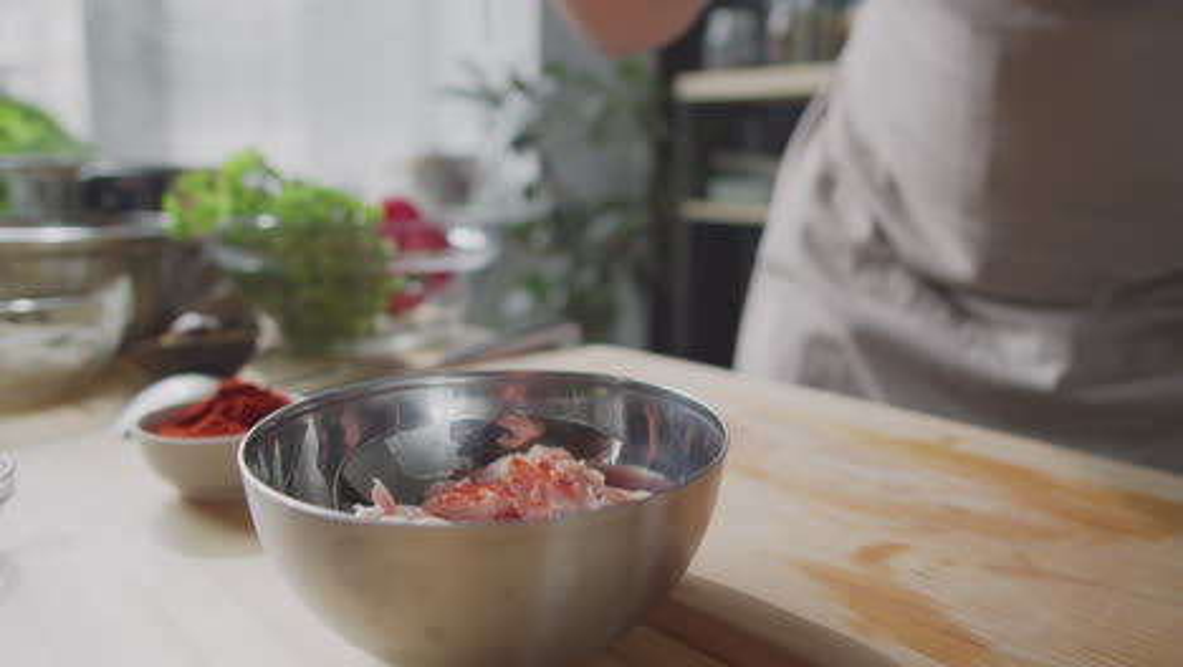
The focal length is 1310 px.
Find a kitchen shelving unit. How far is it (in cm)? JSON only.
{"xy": [714, 221], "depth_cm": 250.9}
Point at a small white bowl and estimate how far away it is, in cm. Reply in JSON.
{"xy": [190, 458], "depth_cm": 64.8}
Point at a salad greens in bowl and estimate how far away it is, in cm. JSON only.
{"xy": [289, 248], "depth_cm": 100.0}
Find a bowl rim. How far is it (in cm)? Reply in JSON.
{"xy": [446, 380], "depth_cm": 61.3}
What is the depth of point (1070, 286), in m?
1.031
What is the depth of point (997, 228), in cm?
105.5
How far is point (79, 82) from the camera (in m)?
1.937
